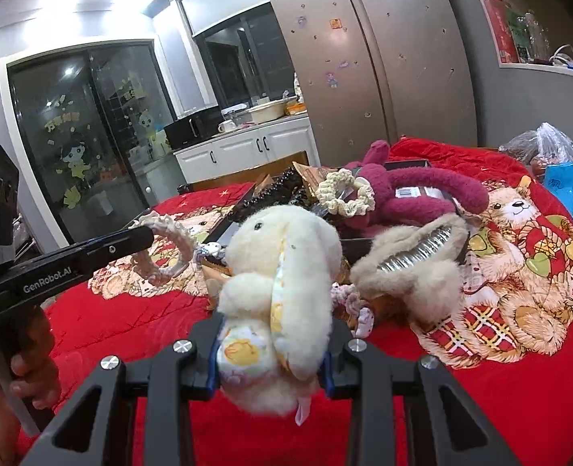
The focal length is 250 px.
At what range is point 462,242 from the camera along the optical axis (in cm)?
17.3

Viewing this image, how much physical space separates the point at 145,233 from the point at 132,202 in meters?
1.988

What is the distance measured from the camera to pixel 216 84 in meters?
2.021

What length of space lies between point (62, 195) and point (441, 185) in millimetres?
1920

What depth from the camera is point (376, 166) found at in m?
0.298

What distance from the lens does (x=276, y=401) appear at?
7.4 cm

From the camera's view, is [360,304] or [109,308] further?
[109,308]

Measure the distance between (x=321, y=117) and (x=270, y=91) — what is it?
41.89 inches

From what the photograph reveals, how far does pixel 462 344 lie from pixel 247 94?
238.6cm

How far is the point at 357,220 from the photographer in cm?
26.0

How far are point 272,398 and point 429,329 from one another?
154 millimetres

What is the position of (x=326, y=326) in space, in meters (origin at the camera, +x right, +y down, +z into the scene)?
(0.014, 0.033, 0.083)

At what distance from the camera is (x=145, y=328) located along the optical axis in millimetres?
249

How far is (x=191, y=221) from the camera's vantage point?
489 mm

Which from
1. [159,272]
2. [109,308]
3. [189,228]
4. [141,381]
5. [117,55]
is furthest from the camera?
[117,55]

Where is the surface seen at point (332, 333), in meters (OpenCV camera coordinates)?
(0.018, 0.038, 0.088)

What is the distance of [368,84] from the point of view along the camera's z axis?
0.993 meters

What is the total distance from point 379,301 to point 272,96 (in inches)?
85.67

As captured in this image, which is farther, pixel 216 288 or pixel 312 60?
pixel 312 60

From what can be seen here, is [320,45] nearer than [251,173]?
No

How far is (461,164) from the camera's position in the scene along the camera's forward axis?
370mm

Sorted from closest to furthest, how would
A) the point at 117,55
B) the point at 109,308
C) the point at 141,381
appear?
the point at 141,381
the point at 109,308
the point at 117,55

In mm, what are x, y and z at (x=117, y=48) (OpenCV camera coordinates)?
(-1476, -1670, 1350)
